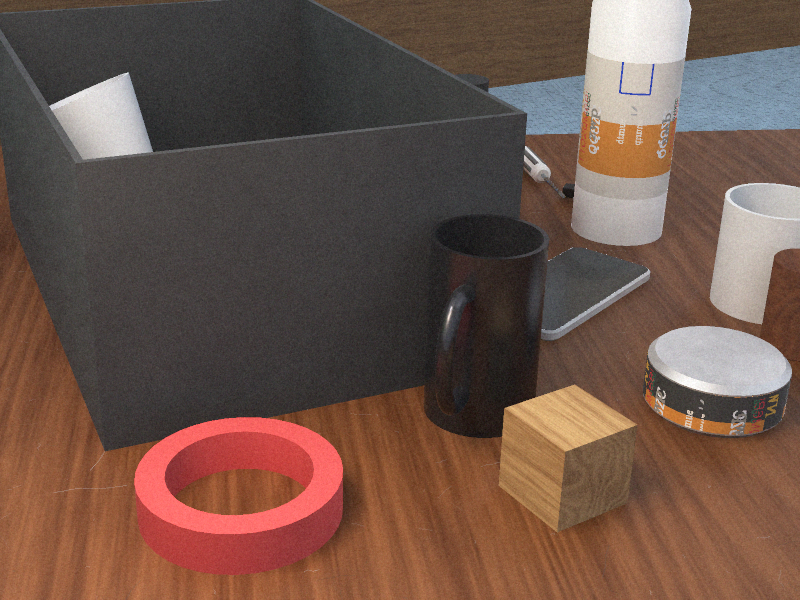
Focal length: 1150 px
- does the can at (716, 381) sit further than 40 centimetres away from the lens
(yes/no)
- Yes
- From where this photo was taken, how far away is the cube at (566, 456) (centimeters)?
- 57.1 centimetres
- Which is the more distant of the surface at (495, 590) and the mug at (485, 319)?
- The mug at (485, 319)
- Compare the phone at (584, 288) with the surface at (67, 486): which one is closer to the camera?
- The surface at (67, 486)
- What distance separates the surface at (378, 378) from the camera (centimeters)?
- 70.7 centimetres
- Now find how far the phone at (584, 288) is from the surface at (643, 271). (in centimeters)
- 6.0 centimetres
